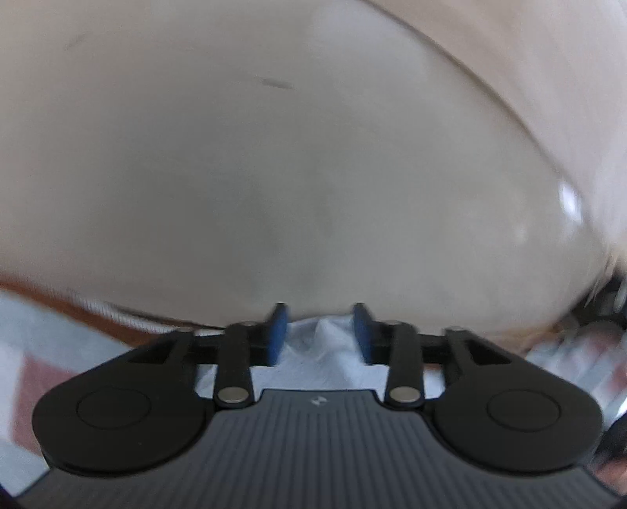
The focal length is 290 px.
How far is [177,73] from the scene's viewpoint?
0.362 ft

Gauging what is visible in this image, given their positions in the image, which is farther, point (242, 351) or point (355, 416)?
point (242, 351)

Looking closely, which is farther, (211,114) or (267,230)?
(267,230)

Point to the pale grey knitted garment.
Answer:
(319, 352)

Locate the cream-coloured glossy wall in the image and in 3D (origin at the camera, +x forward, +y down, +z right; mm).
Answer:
(293, 156), at (145, -52, -12)

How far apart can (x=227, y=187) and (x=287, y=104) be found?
0.052 meters

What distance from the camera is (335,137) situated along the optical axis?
0.483 ft

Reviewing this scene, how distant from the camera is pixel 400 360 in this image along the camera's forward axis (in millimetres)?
79

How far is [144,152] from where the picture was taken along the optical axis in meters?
0.120

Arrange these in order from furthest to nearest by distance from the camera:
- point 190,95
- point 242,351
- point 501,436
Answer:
point 190,95 > point 242,351 > point 501,436

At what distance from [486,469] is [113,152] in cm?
18.3

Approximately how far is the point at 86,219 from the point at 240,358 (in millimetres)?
123

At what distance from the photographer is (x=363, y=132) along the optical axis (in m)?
0.151

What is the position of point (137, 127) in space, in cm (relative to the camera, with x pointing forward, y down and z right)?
(11.4, -6.5, -8.9)

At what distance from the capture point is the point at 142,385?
61mm

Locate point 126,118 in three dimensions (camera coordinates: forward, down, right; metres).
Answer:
(0.111, -0.070, -0.095)

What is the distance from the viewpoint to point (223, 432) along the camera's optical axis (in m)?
0.051

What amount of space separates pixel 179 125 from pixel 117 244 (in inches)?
2.96

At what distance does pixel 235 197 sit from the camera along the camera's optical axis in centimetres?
14.5
